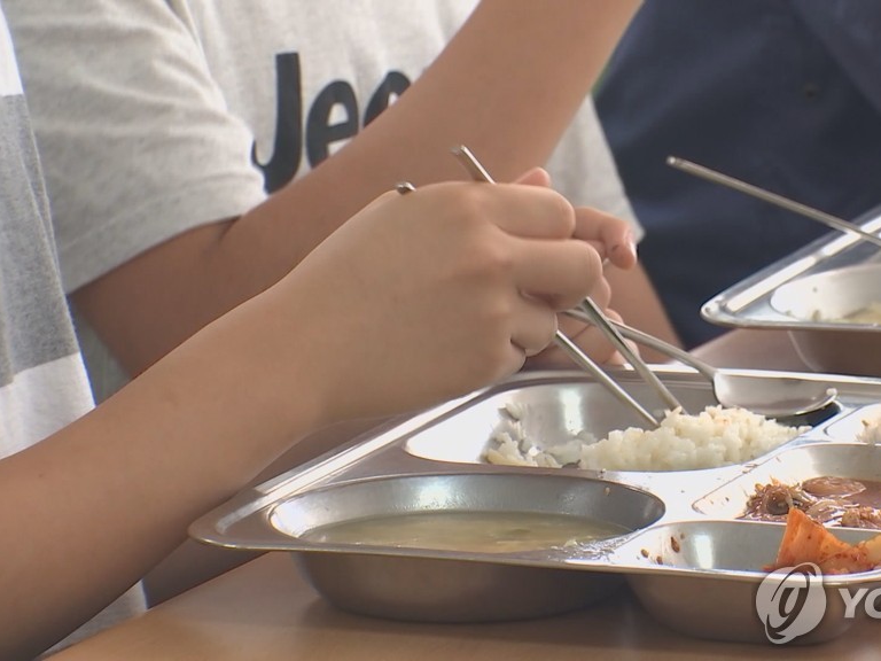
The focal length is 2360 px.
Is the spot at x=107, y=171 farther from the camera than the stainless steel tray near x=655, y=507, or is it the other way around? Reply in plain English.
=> Of the spot at x=107, y=171 and the stainless steel tray near x=655, y=507, the camera is farther from the spot at x=107, y=171.
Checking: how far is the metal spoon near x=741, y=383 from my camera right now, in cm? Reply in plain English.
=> The distance from the camera to the metal spoon near x=741, y=383 is 96.4 cm.
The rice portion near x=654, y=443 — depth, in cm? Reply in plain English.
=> The rice portion near x=654, y=443 sits 88.2 cm from the camera.
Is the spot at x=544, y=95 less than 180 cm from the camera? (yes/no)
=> Yes.
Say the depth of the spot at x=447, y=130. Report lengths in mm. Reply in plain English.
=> In camera coordinates, the spot at x=447, y=130 has a depth of 1035 mm.
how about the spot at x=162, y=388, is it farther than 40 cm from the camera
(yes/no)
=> Yes.
